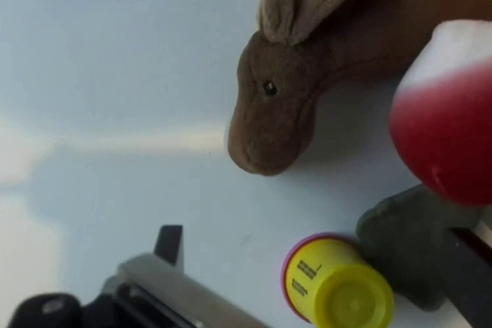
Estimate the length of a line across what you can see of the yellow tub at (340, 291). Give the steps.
Actual size ~ 3.8 cm
Opposite edges: (307, 321), (366, 263)
Size in the image = sqrt((366 - 307)**2 + (321 - 263)**2) = 83 px
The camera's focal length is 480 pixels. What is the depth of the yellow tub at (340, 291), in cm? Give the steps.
Distance from the camera = focal length * actual size / size in the image = 480 * 3.8 / 83 = 22.0 cm
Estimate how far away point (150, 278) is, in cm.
11.3
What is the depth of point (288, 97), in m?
0.218
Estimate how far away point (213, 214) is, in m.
0.270
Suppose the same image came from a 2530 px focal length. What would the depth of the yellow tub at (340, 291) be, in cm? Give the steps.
Distance from the camera = focal length * actual size / size in the image = 2530 * 3.8 / 83 = 115.8 cm
